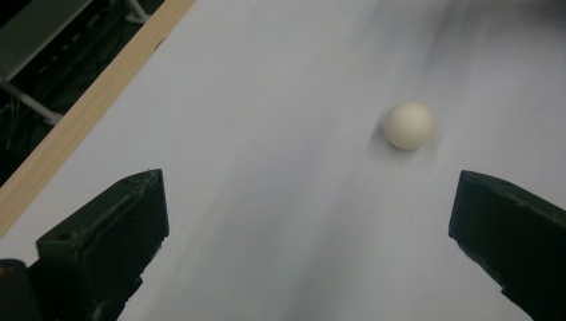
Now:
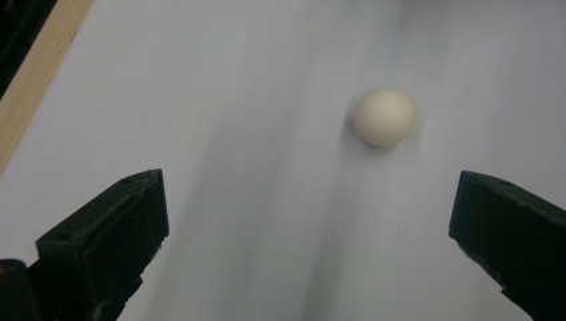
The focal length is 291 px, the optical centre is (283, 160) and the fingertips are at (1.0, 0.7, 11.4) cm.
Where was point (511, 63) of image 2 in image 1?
[521, 95]
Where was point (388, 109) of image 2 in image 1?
[412, 117]
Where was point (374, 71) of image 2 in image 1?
[404, 94]
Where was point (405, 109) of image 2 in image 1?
[426, 119]
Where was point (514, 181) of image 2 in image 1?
[514, 182]
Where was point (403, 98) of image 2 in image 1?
[426, 111]
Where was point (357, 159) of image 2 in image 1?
[381, 161]
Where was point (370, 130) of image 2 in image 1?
[396, 134]
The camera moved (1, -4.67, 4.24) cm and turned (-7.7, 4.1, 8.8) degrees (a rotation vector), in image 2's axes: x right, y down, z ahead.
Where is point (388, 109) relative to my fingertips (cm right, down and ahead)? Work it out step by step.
Match in image 1: (412, 117)
Lens distortion: small
Without the rotation = (412, 117) rotated by (7.7, -4.1, -8.8) degrees = (381, 60)
Disparity in y = 60 - 109 = -49 px
Pixels from centre = 60 - 160 = -100 px
Depth = (focal length * move down - pixels from centre * move ahead) / disparity = (291 * (-4.67) - (-100) * 4.24) / (-49) = (-1358.97 - (-424)) / (-49) = -934.97 / (-49) = 19.1 cm
Right of the camera = (x - centre x) * depth / focal length = (388 - 283) * 19.1 / 291 = 6.9 cm
Down from the camera = (y - centre y) * depth / focal length = (109 - 160) * 19.1 / 291 = -3.3 cm
From the fingertips = (right, down, depth) - fingertips = (6.9, -3.3, 19.1) - (1.0, 0.7, 11.4) = (5.9, -4.0, 7.7) cm
Between the fingers? no
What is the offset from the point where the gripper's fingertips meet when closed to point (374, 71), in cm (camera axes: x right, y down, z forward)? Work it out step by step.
Match in image 1: (404, 94)
Lens distortion: small
Without the rotation = (404, 94) rotated by (7.7, -4.1, -8.8) degrees = (370, 37)
Disparity in y = 37 - 71 = -34 px
Pixels from centre = 37 - 160 = -123 px
Depth = (focal length * move down - pixels from centre * move ahead) / disparity = (291 * (-4.67) - (-123) * 4.24) / (-34) = (-1358.97 - (-521.52)) / (-34) = -837.45 / (-34) = 24.6 cm
Right of the camera = (x - centre x) * depth / focal length = (374 - 283) * 24.6 / 291 = 7.7 cm
Down from the camera = (y - centre y) * depth / focal length = (71 - 160) * 24.6 / 291 = -7.5 cm
From the fingertips = (right, down, depth) - fingertips = (7.7, -7.5, 24.6) - (1.0, 0.7, 11.4) = (6.7, -8.2, 13.2) cm
Between the fingers? no
